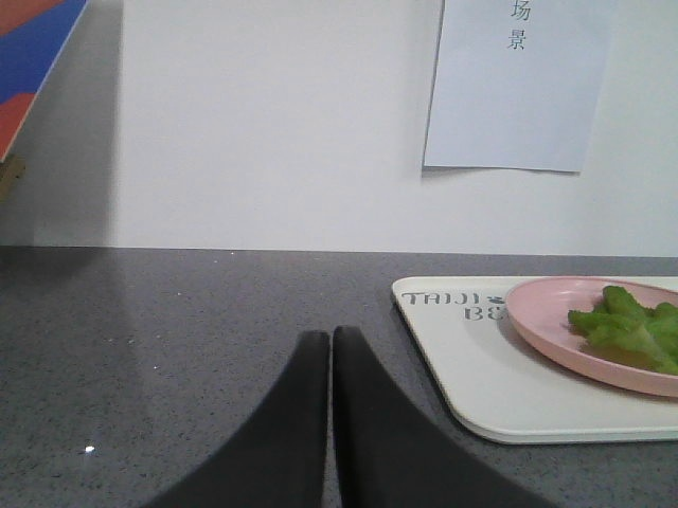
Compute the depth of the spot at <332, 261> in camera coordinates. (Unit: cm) roughly 65.1 centimetres
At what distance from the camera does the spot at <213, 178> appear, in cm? roughly 67.3 centimetres
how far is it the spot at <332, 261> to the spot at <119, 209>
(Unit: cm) roughly 28.5 centimetres
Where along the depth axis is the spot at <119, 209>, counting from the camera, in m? roughly 0.681 metres
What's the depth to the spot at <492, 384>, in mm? roughly 378 millimetres
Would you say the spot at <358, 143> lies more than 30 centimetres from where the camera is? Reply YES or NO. YES
